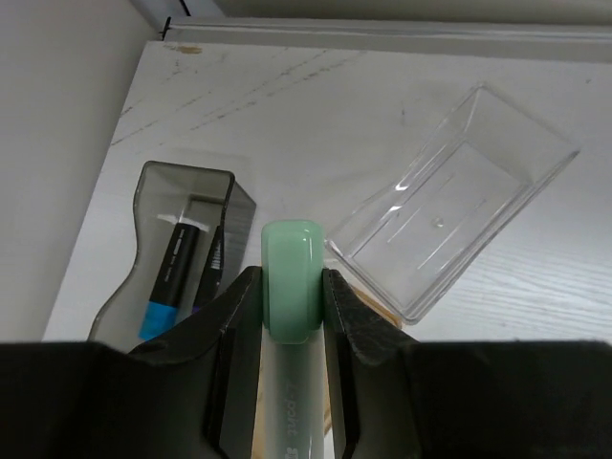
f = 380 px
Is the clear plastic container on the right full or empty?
Empty

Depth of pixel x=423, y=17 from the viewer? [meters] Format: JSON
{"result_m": 0.378}

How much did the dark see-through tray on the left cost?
I can't tell its price from the photo.

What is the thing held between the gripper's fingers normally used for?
Writing or marking

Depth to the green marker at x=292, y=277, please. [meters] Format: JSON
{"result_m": 0.135}

